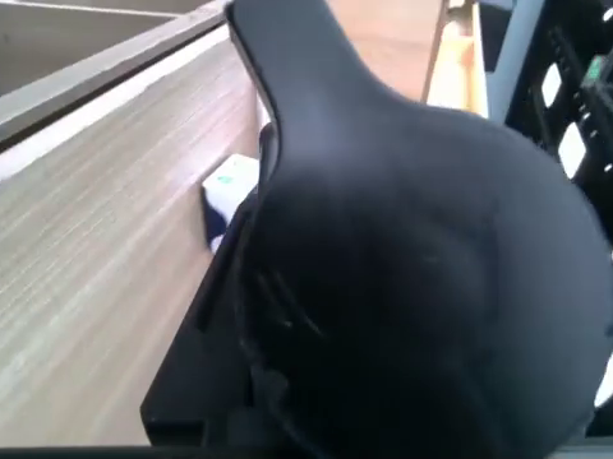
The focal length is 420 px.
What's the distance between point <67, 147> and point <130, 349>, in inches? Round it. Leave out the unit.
9
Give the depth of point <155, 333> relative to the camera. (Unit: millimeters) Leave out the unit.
476
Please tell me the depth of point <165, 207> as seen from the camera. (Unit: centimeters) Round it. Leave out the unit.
44
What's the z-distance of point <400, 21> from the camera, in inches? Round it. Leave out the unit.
36
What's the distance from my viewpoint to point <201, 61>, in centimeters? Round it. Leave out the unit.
45
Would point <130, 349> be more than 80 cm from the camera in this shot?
No.
